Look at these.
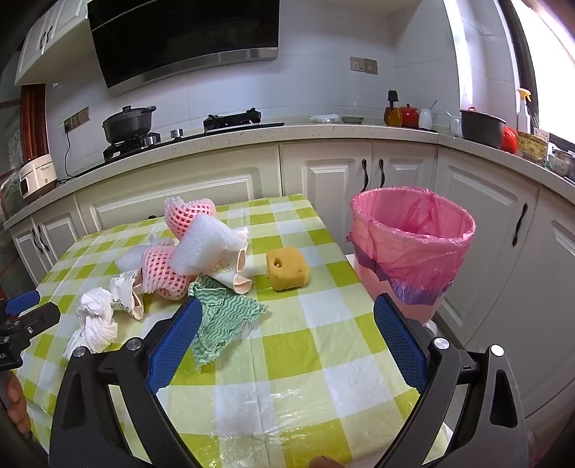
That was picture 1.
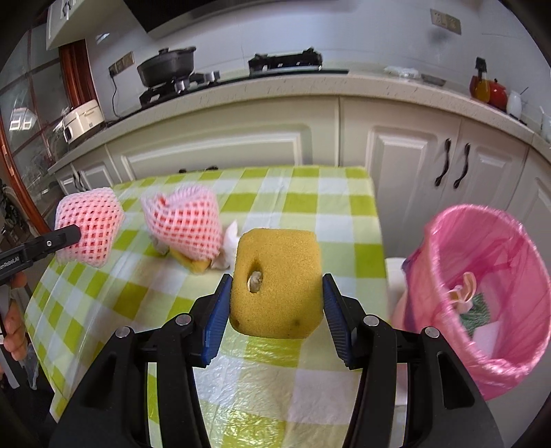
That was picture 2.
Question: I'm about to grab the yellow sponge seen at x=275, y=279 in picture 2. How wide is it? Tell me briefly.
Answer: It's about 5.0 cm across.

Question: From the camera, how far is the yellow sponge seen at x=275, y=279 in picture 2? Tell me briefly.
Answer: Approximately 11.4 cm.

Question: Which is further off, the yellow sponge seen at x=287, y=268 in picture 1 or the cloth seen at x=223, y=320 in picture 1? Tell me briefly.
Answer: The yellow sponge is the more distant one.

